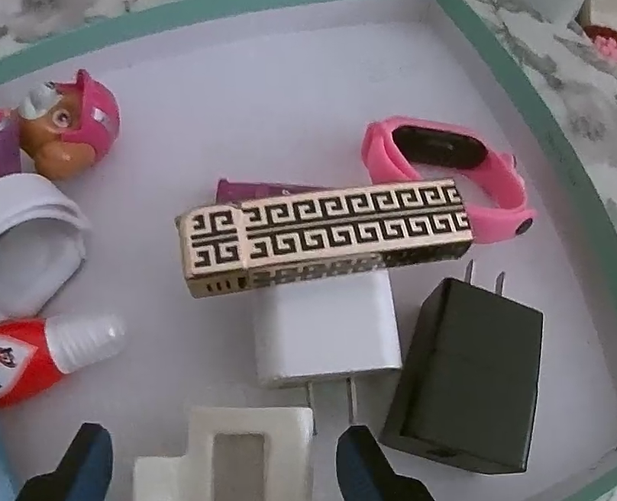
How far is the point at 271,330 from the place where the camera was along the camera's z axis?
12.7 centimetres

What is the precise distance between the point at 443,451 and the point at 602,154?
0.601 ft

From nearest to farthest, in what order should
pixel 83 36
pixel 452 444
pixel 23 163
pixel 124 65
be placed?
pixel 452 444 → pixel 23 163 → pixel 83 36 → pixel 124 65

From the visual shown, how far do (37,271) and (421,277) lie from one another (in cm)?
13.9

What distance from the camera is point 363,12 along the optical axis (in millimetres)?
218

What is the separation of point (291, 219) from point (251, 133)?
7.9cm

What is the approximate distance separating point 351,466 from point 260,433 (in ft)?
0.09

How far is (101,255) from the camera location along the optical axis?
0.526 feet

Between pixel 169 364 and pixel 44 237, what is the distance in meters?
0.07

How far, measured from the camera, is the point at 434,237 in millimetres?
125

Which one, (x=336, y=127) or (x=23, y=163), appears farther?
(x=336, y=127)

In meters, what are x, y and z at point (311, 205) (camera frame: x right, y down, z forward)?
(0.001, -0.012, 0.125)

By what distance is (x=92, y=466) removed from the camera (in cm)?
8.9

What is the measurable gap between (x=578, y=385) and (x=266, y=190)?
140 millimetres

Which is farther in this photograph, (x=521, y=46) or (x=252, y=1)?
(x=521, y=46)

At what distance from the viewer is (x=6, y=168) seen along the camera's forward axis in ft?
0.44

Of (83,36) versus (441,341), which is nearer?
(441,341)

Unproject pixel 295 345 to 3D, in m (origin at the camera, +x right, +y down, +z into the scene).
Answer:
(-0.003, 0.025, 0.125)

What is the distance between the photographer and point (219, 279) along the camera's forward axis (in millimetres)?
119

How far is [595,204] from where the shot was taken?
162mm

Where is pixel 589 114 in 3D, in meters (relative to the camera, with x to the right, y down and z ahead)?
(0.159, -0.079, 0.222)

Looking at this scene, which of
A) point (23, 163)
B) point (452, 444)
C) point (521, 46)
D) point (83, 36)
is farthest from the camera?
point (521, 46)

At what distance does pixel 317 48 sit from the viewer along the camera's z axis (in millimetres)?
213
